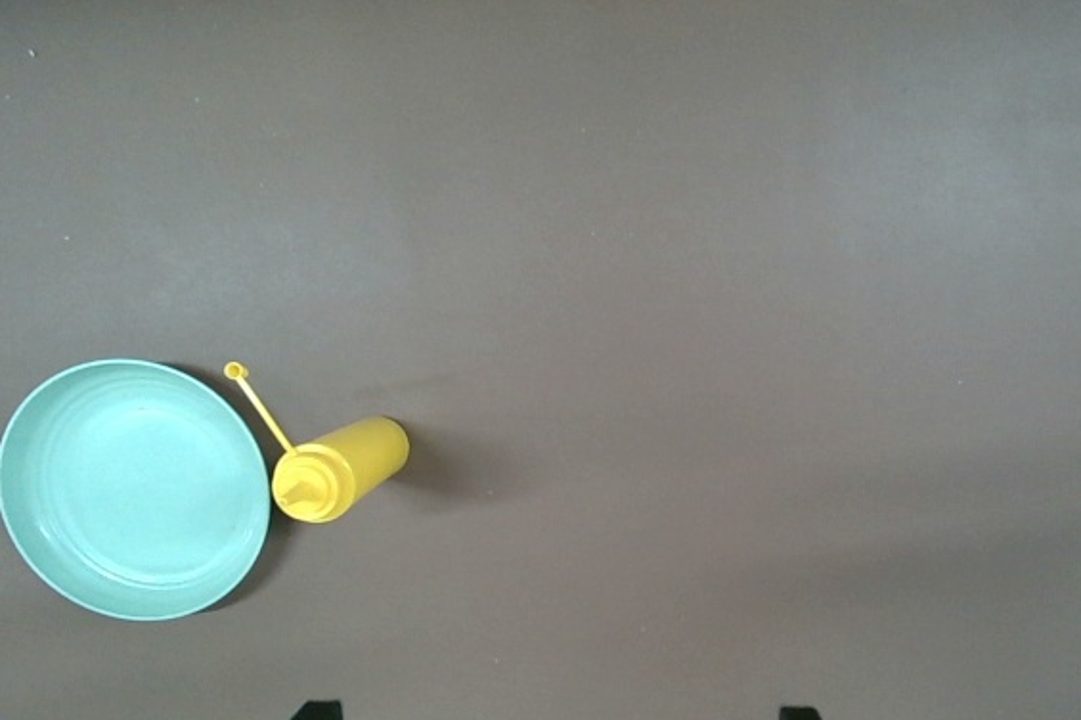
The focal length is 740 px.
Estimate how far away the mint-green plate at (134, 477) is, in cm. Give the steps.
True size ≈ 19.7 cm
Edge pixels: (134, 360), (134, 619)
Size in the image = 619 − 360 = 259 px
Distance from the camera = focal length × true size ÷ size in the image = 740 × 19.7 ÷ 259 = 56.3 cm
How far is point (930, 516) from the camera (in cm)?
58.9
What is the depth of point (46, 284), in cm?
54.4
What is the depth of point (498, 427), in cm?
56.8
